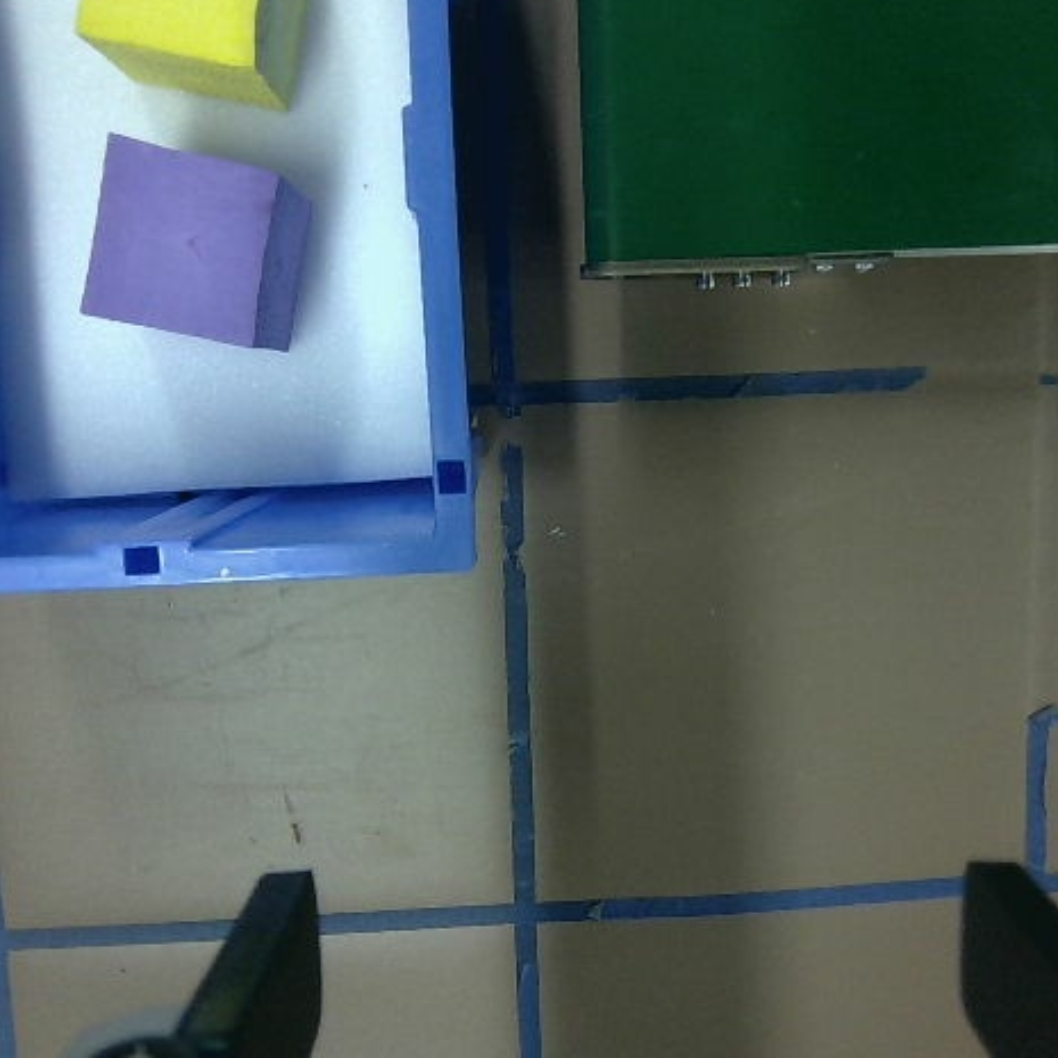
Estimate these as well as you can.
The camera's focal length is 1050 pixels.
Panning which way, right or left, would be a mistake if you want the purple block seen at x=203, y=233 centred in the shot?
Right
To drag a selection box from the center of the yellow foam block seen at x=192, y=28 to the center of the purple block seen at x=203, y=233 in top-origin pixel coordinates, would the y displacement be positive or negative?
Positive
